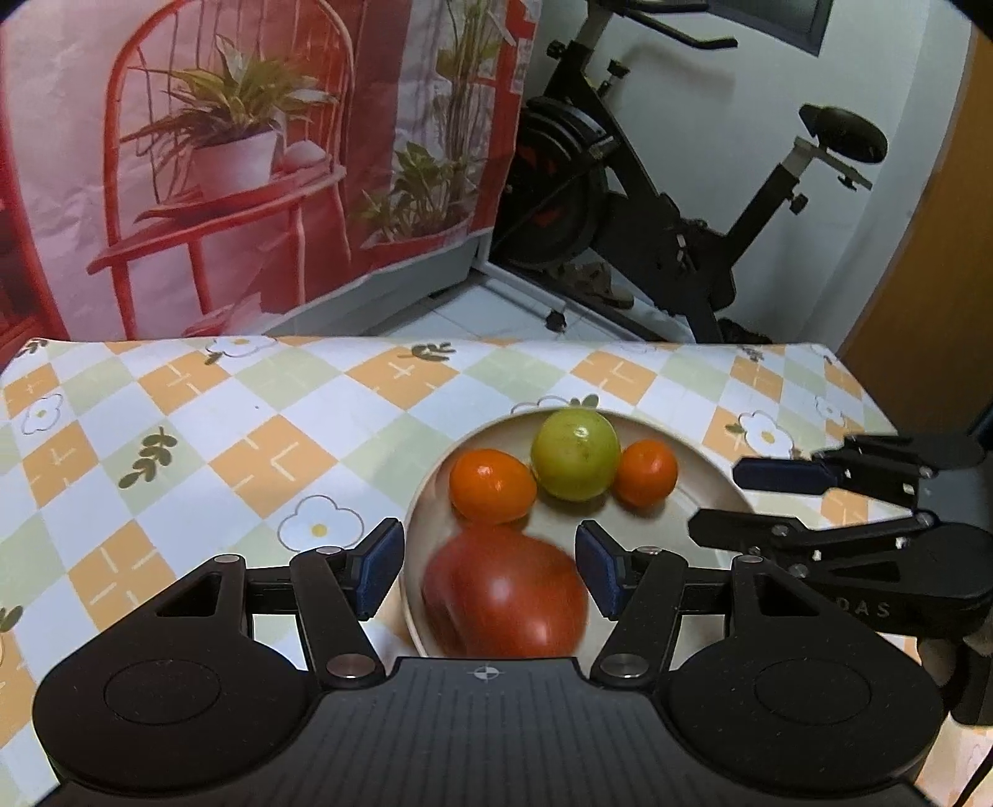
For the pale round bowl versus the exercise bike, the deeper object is the exercise bike.
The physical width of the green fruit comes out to 4.6 cm.
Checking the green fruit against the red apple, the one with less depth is the red apple.
